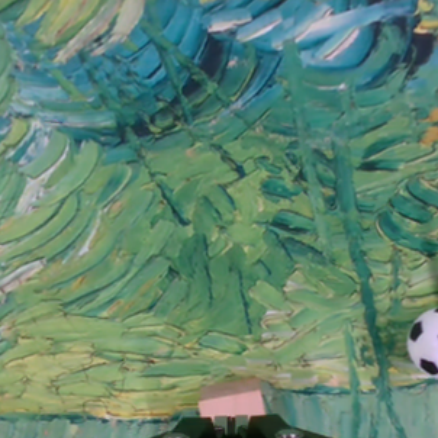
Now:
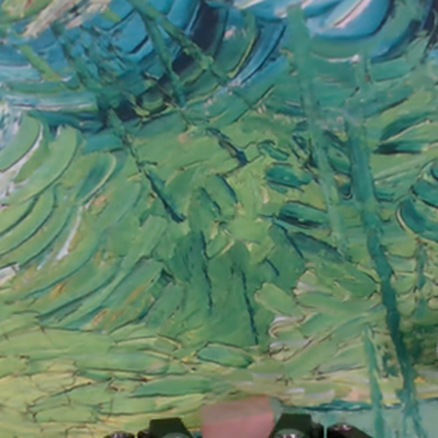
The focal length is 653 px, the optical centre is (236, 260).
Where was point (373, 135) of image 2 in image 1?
[356, 154]
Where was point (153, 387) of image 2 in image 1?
[159, 369]
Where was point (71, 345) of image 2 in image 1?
[90, 330]
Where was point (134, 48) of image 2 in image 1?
[149, 74]
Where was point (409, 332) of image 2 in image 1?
[384, 328]
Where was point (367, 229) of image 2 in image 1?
[349, 236]
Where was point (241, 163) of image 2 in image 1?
[240, 175]
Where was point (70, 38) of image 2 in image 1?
[94, 64]
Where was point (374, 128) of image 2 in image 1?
[357, 148]
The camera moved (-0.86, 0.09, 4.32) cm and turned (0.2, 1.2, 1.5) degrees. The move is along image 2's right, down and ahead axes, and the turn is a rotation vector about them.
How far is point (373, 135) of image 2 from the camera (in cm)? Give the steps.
Match in image 1: (356, 154)
Lens distortion: small
With the camera's turn undone = (356, 154) rotated by (-0.2, -1.2, -1.5) degrees = (339, 154)
Parallax in x = 339 - 373 = -34 px
Pixels from centre = 339 - 236 = 103 px
Depth = (focal length * move right - pixels from centre * move ahead) / parallax = (653 * (-0.86) - 103 * 4.32) / (-34) = (-561.58 - 444.96) / (-34) = -1006.54 / (-34) = 29.6 cm
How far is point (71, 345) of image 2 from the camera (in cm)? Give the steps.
Match in image 1: (90, 330)
Lens distortion: small
With the camera's turn undone = (90, 330) rotated by (-0.2, -1.2, -1.5) degrees = (77, 337)
Parallax in y = 337 - 345 = -8 px, too small to triangulate
Depth ≈ 29.1 cm
